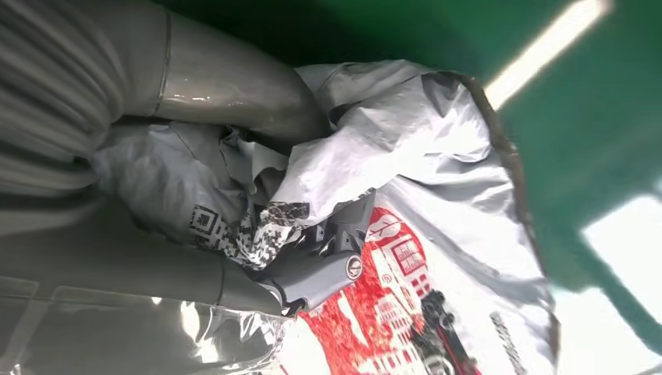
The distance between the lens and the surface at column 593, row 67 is 145 millimetres.
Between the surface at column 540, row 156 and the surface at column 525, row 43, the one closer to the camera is the surface at column 525, row 43.
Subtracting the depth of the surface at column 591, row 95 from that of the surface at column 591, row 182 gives 34 millimetres.
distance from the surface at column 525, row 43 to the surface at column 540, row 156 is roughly 64 millimetres
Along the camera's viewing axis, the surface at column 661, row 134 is 167 millimetres out.
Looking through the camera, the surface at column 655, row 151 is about 174 millimetres away.
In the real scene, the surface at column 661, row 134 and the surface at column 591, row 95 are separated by 49 millimetres, point to point.
